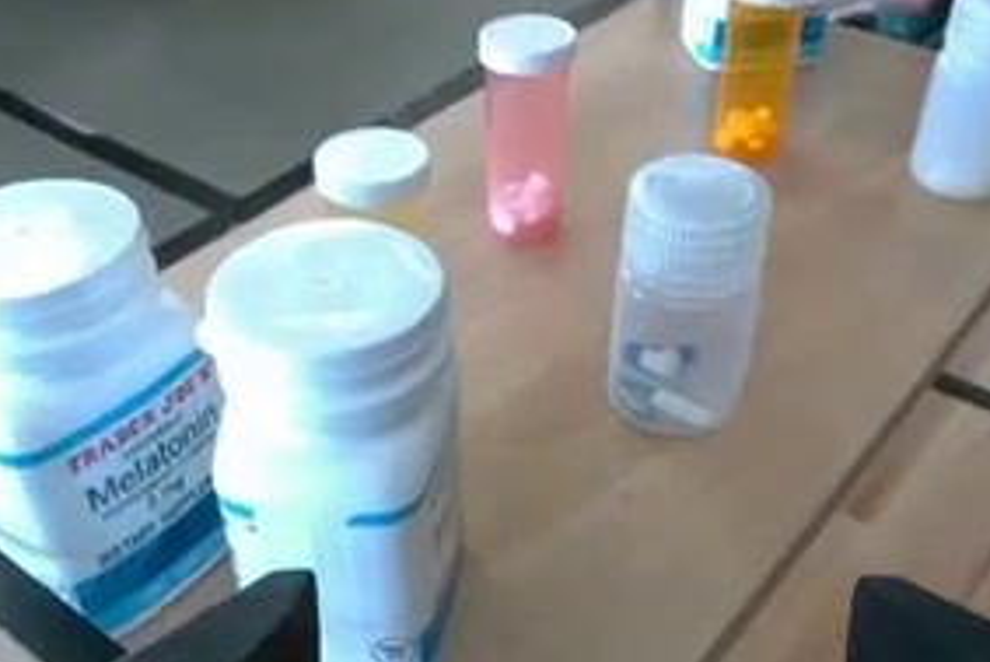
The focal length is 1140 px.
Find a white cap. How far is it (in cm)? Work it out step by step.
Position in the image: (369, 162)
Opposite edges: (313, 168), (428, 168)
Span in pixels = 428 − 313 = 115 px
Real span ≈ 2.6 cm
Distance from the camera = focal length × real span ÷ span in pixels = 1140 × 2.6 ÷ 115 = 25.8 cm
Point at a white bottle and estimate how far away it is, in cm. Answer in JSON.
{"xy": [64, 383], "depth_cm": 19.4}
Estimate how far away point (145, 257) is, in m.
0.201
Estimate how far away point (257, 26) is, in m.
2.940
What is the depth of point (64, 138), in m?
2.482
